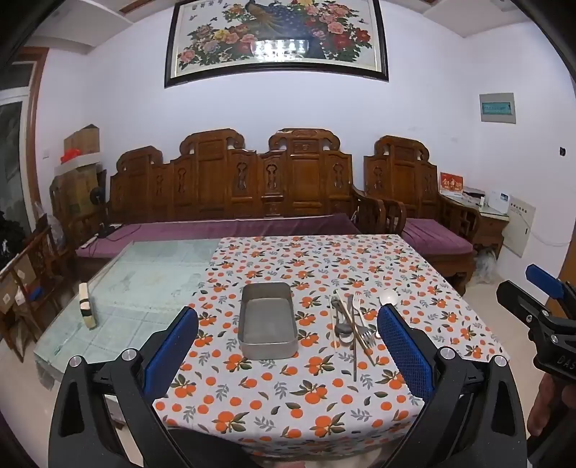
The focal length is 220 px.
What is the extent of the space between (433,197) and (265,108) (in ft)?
5.019

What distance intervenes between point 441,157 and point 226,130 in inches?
71.16

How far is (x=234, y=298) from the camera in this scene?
23.50 inches

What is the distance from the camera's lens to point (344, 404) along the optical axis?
312 mm

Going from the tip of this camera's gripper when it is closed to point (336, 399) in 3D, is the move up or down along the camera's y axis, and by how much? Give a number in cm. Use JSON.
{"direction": "down", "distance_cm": 24.5}

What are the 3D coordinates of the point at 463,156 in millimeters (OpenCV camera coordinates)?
(1650, -830, 1461)

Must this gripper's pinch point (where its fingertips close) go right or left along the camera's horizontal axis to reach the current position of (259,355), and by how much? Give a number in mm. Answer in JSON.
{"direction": "left", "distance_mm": 56}

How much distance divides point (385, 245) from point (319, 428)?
785 mm

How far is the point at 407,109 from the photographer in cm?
137.0

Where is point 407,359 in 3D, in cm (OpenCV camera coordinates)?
(5.2, 4.9, 7.6)

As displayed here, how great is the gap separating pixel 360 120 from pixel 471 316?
59.95 inches

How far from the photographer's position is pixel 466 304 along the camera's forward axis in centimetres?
50.9

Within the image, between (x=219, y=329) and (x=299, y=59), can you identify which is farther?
(x=299, y=59)

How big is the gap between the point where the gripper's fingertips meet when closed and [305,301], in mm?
475

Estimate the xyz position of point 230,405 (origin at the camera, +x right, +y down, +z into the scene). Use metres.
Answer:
(-0.103, 0.287, 0.311)

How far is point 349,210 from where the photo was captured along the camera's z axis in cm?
158.6

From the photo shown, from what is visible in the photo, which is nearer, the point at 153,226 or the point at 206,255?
the point at 206,255

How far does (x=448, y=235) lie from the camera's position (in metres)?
1.194

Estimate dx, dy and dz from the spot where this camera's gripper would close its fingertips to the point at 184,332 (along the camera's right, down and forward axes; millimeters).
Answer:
(-49, 7, -38)

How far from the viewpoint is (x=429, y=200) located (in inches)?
61.16

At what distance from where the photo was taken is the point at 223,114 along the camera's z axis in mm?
1416

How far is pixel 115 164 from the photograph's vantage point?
4.918 feet

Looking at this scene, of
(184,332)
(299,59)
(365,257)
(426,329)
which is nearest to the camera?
(184,332)

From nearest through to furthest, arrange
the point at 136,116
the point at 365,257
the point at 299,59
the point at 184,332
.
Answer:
1. the point at 184,332
2. the point at 365,257
3. the point at 299,59
4. the point at 136,116

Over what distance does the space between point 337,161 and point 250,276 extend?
3.923ft

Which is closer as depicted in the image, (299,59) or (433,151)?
(299,59)

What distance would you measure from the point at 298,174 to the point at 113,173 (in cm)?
172.8
